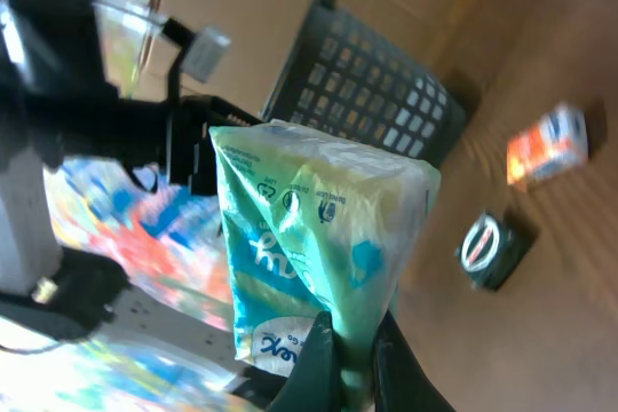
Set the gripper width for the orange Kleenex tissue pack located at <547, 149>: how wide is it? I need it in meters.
0.050
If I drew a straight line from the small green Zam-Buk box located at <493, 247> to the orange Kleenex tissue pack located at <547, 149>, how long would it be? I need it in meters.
0.103
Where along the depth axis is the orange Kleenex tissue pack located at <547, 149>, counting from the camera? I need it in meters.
0.335
